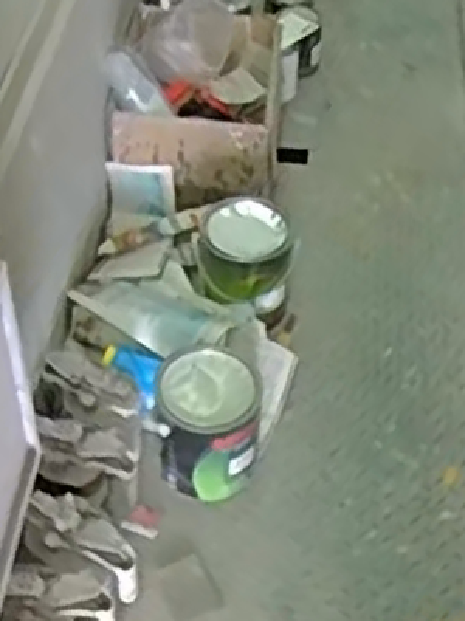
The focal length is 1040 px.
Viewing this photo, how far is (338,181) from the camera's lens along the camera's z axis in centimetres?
211.6

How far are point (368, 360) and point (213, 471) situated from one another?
14.74 inches

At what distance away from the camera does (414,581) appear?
1.518 m

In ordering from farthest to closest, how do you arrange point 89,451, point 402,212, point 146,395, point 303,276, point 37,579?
point 402,212, point 303,276, point 146,395, point 89,451, point 37,579

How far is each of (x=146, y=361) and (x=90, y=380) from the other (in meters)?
0.200

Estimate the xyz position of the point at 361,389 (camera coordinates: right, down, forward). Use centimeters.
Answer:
(21.6, 13.3, 177.3)

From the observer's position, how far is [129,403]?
1.545 m

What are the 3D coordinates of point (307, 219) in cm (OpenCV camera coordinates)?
(14.7, -18.0, 206.3)

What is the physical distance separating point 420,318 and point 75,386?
0.658 metres

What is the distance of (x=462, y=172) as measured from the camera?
86.74 inches

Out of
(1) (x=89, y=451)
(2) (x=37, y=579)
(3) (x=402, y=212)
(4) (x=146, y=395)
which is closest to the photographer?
(2) (x=37, y=579)

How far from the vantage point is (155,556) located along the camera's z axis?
1.539 metres

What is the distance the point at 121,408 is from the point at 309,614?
0.394m

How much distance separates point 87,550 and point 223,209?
0.673m

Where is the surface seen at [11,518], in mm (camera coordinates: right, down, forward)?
(-258, 243, 1211)

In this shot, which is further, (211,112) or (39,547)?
(211,112)

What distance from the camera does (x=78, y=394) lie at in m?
1.555

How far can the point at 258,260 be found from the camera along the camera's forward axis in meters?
1.726

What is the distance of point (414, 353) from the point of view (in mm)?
1826

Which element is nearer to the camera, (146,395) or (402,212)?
(146,395)

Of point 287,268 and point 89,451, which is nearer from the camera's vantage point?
point 89,451

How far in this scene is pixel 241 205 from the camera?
70.45 inches

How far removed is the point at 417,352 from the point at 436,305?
110 mm
